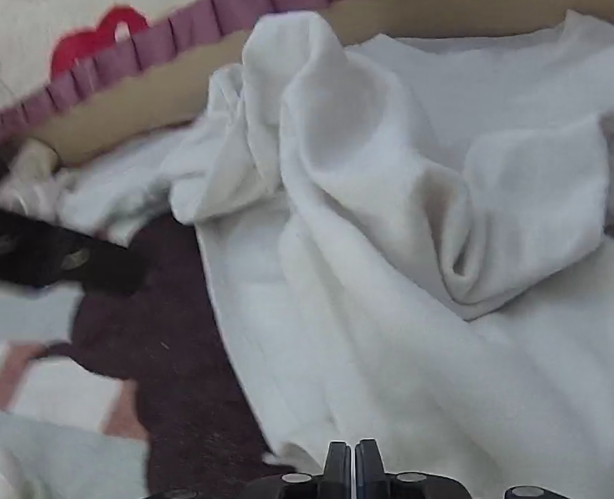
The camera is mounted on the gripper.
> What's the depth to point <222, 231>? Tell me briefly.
37.5 centimetres or so.
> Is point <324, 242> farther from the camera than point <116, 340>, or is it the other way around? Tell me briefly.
Looks like point <116, 340>.
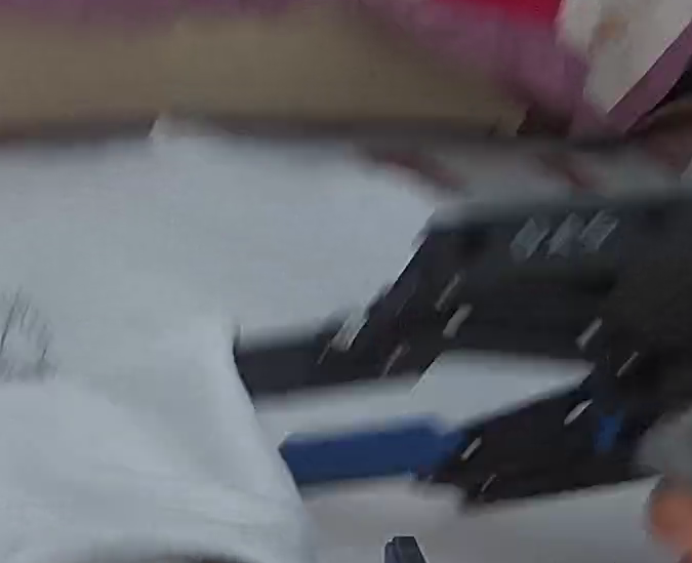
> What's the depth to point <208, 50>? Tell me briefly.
47.6 centimetres or so.
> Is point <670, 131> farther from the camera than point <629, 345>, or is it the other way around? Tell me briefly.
Looks like point <670, 131>.
